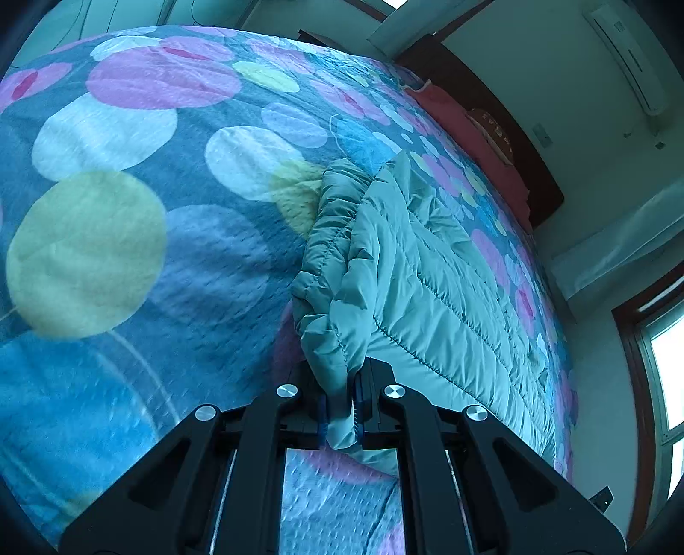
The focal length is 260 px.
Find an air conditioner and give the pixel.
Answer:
[628, 59]

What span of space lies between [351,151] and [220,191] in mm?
187

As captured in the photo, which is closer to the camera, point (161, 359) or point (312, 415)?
point (312, 415)

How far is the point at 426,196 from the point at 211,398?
276mm

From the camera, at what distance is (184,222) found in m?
0.13

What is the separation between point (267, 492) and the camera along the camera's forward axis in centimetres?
4.1

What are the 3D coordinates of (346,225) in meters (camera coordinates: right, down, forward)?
(0.002, -0.033, 0.167)

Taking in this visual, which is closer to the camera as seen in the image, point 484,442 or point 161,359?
point 484,442

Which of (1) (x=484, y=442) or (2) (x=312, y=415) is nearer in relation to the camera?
(1) (x=484, y=442)

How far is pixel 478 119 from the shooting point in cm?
105.5

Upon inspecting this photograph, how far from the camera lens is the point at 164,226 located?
12.3cm

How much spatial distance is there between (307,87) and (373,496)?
0.48 metres

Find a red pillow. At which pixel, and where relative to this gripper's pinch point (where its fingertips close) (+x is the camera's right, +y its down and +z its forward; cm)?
(474, 141), offset (65.2, -70.9, 93.8)

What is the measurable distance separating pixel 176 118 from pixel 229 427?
0.22m

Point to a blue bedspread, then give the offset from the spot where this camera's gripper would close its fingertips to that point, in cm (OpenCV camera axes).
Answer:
[141,222], offset (-11.3, -6.6, -1.6)

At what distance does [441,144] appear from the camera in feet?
2.46

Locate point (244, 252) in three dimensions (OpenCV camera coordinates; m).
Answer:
(-0.059, -0.015, 0.152)

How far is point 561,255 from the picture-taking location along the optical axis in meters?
0.78

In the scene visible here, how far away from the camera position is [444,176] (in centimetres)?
53.9

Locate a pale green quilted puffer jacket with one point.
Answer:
(410, 273)

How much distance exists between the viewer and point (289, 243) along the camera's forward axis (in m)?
0.18
